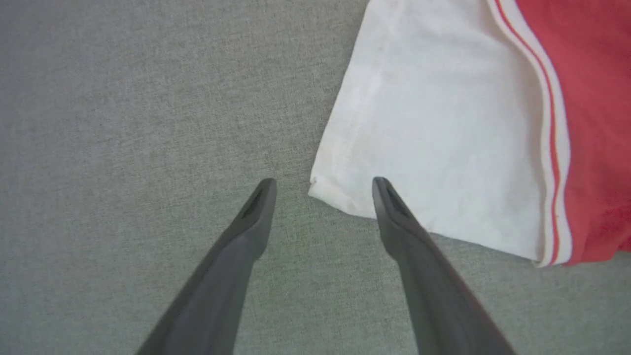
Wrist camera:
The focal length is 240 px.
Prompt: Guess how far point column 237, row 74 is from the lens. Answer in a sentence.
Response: Along the camera's viewing axis, point column 237, row 74 is 14.0 centimeters out.

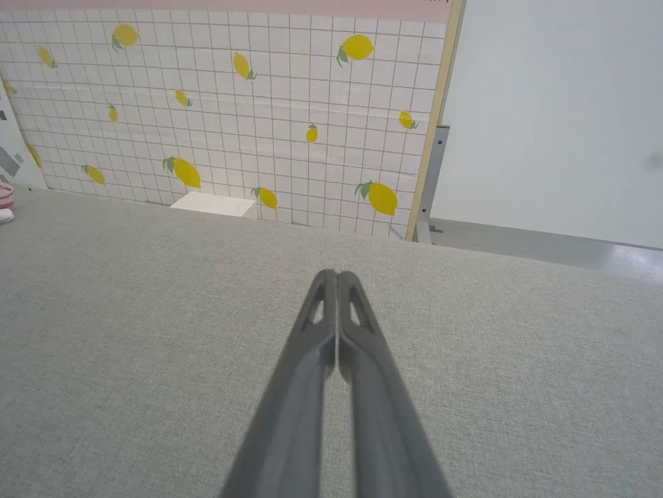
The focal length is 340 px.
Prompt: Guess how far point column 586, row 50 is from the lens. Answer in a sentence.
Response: Along the camera's viewing axis, point column 586, row 50 is 82.8 centimeters out.

